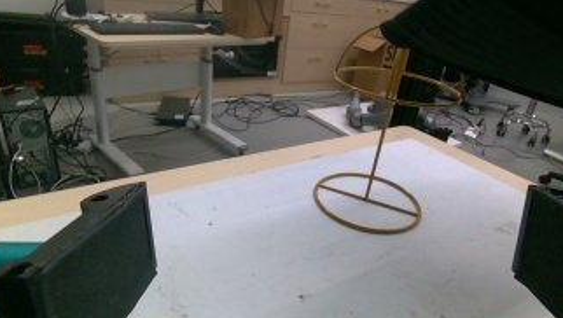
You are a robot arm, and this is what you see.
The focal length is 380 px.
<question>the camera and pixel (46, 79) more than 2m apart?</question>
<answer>Yep.</answer>
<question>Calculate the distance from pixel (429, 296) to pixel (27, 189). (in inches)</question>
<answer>65.6in.</answer>
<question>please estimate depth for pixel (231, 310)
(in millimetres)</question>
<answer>355mm.</answer>
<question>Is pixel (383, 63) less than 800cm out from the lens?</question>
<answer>Yep.</answer>
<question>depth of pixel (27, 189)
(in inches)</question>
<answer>61.5in.</answer>
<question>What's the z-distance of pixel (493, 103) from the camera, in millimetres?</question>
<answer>3704mm.</answer>
